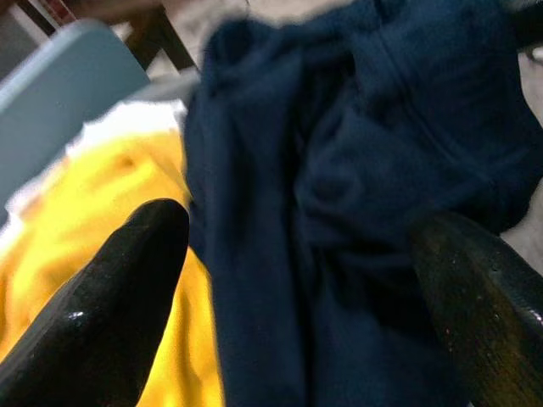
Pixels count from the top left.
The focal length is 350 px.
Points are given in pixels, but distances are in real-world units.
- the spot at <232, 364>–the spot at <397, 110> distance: 4.6 inches.
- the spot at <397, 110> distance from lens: 5.3 inches.
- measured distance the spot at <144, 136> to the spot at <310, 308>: 5.9 inches.
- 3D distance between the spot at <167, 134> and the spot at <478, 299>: 7.8 inches.
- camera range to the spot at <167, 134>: 8.7 inches.
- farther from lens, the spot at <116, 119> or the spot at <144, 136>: The spot at <116, 119>.
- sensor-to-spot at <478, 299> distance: 2.7 inches.
